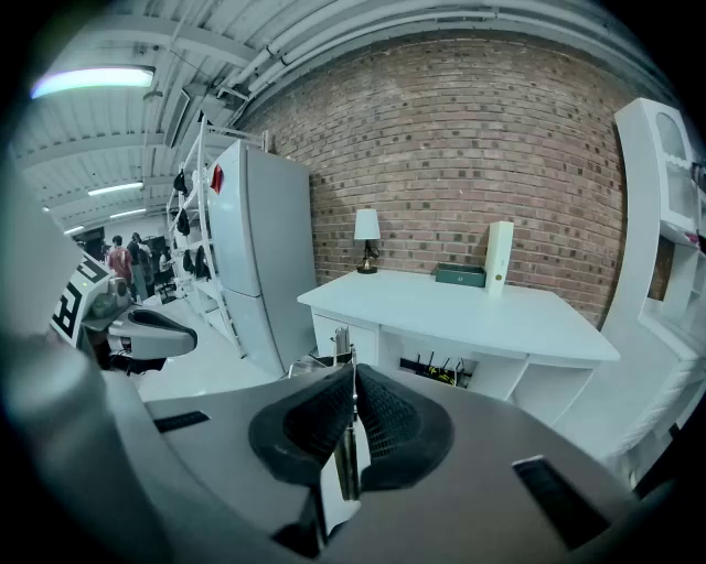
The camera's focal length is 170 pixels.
<question>Taking depth into account, what's the distance between the grey refrigerator located at (259,242) and the small lamp located at (366,237)?
(A) 60.2 cm (B) 12.8 cm (C) 27.8 cm (D) 130.4 cm</question>
<answer>(A) 60.2 cm</answer>
<question>Taking depth into account, what's the distance between point (281,294) and point (376,257)?
(A) 65.7 cm (B) 14.7 cm (C) 31.1 cm</question>
<answer>(A) 65.7 cm</answer>
<question>Taking depth into account, what's the distance between point (230,369) and point (242,232)?
(A) 211.4 cm (B) 117.5 cm</question>
<answer>(B) 117.5 cm</answer>
<question>Taking depth into account, what's the distance between point (395,304) and point (491,350)?
(A) 22.1 cm (B) 13.9 cm (C) 35.2 cm</question>
<answer>(C) 35.2 cm</answer>
<question>I'm checking: the grey refrigerator located at (259,242) further than 34 cm from the camera?
(A) Yes (B) No</question>
<answer>(A) Yes</answer>
<question>From where this photo was taken, how far away is the small lamp located at (366,237)?
(A) 92.8 cm (B) 189.5 cm (C) 64.9 cm (D) 132.6 cm</question>
<answer>(A) 92.8 cm</answer>
<question>Estimate the camera's range to point (242,232).
(A) 51.0 cm (B) 156.8 cm (C) 107.8 cm (D) 74.2 cm</question>
<answer>(D) 74.2 cm</answer>
